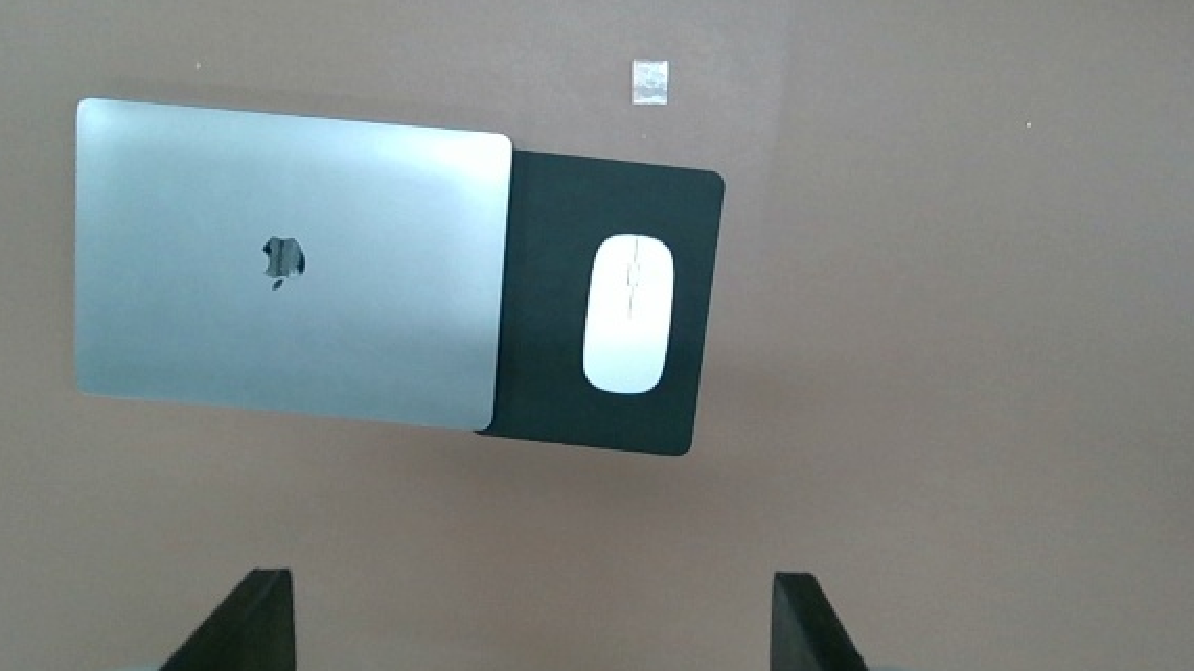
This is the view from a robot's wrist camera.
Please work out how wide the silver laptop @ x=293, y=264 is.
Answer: 20.8 cm
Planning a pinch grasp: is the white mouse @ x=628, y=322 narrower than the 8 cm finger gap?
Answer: yes
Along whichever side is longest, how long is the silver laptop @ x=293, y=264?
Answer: 30.3 cm
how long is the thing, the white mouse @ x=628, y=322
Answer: 11.5 cm
